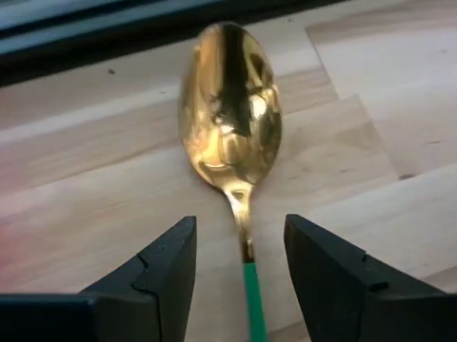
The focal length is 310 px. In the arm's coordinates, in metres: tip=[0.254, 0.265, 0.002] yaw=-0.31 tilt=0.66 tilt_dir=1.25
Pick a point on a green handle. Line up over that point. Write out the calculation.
Green handle: pixel (250, 272)
Going straight down, the gripper lands at: (241, 230)
Offset right in the image ~ 0.003 m
Offset up in the image ~ -0.015 m
Image right, in the arm's axes = (cos(yaw), sin(yaw)) = (cos(-0.31), sin(-0.31)) = (0.952, -0.305)
Image up, in the arm's axes = (-sin(yaw), cos(yaw)) = (0.305, 0.952)
Move = offset right * image right + offset up * image up = 0.003 * (0.952, -0.305) + (-0.015) * (0.305, 0.952) = (-0.002, -0.015) m
Goal = tip + move = (0.254, 0.265) + (-0.002, -0.015) = (0.252, 0.250) m
Length of the move = sqrt((-0.002)**2 + (-0.015)**2) = 0.015 m
Lined up before the move (within 0.02 m)? 0.015 < 0.02, so yes
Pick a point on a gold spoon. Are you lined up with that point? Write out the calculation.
Gold spoon: pixel (228, 103)
Going straight down, the gripper lands at: (241, 230)
Offset right in the image ~ -0.005 m
Offset up in the image ~ 0.045 m
Image right, in the arm's axes = (cos(yaw), sin(yaw)) = (cos(-0.31), sin(-0.31)) = (0.952, -0.305)
Image up, in the arm's axes = (-sin(yaw), cos(yaw)) = (0.305, 0.952)
Move = offset right * image right + offset up * image up = -0.005 * (0.952, -0.305) + 0.045 * (0.305, 0.952) = (0.009, 0.044) m
Goal = tip + move = (0.254, 0.265) + (0.009, 0.044) = (0.263, 0.309) m
Length of the move = sqrt(0.009**2 + 0.044**2) = 0.045 m
Lined up (within 0.02 m)? 0.045 >= 0.02, so no
